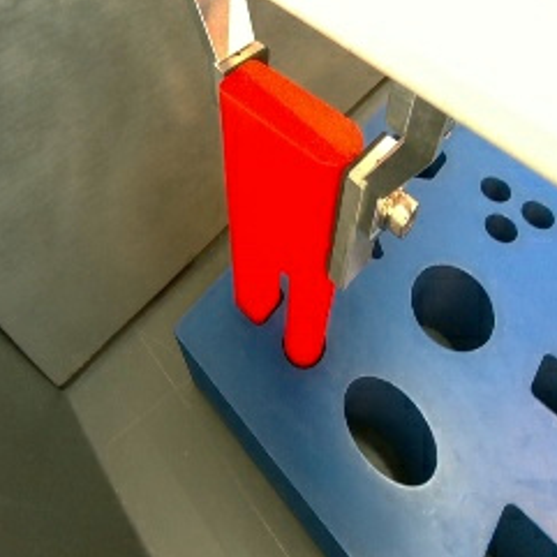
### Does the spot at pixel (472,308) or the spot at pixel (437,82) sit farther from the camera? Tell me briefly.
Looks like the spot at pixel (472,308).

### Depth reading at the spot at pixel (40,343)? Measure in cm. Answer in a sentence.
Its depth is about 22.7cm.

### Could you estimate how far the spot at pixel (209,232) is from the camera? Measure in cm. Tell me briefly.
28.6cm.

